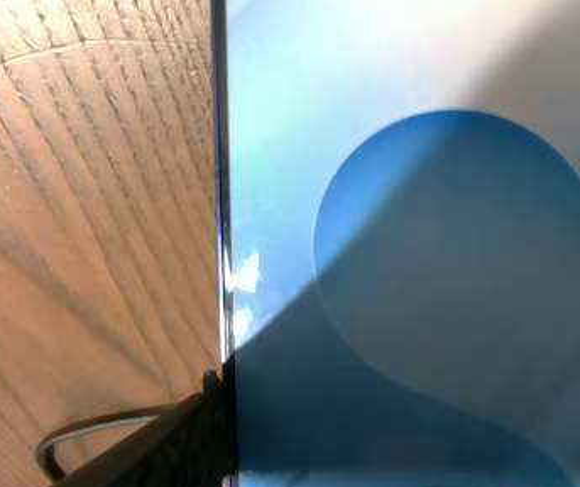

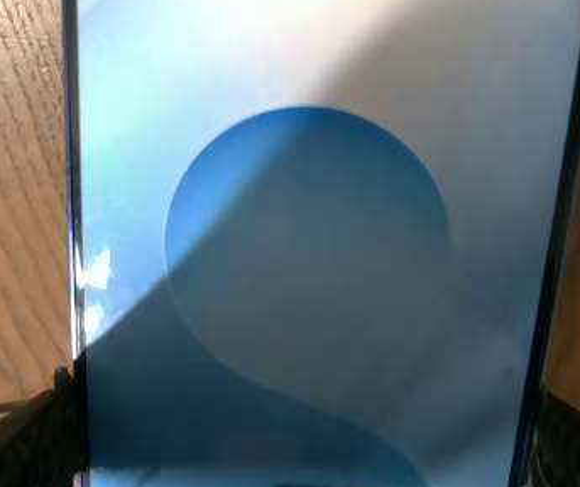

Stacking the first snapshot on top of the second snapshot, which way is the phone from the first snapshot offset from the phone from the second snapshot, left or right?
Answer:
right
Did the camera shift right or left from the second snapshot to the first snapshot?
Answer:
left
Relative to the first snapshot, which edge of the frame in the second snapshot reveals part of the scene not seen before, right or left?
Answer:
right
